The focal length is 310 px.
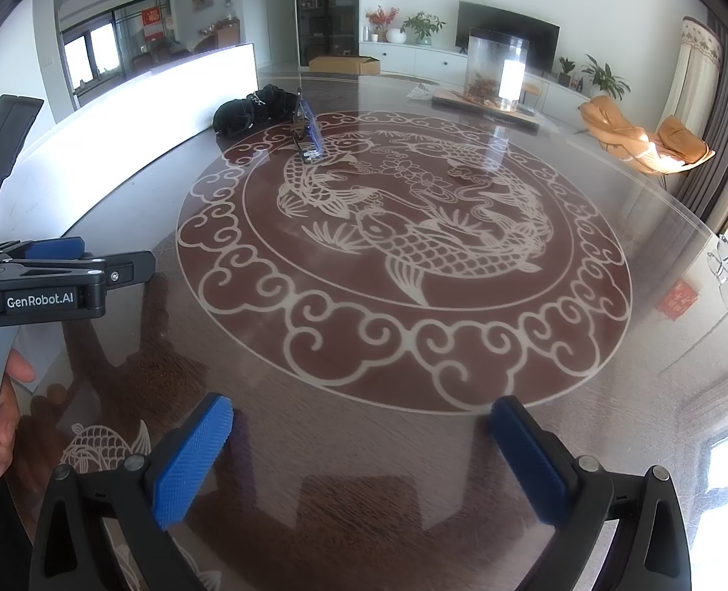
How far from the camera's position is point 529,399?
0.376ft

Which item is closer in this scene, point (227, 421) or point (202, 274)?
point (227, 421)

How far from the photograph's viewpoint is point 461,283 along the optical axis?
0.155 m

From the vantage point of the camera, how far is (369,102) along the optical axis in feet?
1.161

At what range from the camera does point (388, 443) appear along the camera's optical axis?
0.105m

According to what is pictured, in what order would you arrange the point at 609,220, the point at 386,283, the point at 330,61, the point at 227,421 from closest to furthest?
1. the point at 227,421
2. the point at 386,283
3. the point at 609,220
4. the point at 330,61

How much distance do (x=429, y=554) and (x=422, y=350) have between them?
0.281 ft

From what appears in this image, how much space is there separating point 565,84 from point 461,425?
2.974 metres

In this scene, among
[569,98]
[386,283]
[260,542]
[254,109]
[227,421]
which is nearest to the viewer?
[260,542]

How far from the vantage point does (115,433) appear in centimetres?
9.7

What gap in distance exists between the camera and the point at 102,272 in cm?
10.4

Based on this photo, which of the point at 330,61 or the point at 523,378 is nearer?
the point at 523,378

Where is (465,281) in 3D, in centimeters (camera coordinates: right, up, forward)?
(5.4, 0.7, 15.5)

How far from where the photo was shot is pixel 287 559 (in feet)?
0.247

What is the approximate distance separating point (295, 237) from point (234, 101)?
0.225 metres

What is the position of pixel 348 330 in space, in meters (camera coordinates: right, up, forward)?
(-0.007, -0.015, 0.136)

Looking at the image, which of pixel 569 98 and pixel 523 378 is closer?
pixel 523 378

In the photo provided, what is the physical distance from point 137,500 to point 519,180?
0.306m

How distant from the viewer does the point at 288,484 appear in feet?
0.308

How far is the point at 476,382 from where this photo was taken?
12.1cm

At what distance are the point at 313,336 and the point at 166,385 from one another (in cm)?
7.4

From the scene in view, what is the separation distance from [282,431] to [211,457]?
0.031 meters

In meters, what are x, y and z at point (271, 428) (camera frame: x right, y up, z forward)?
(-0.036, -0.052, 0.108)
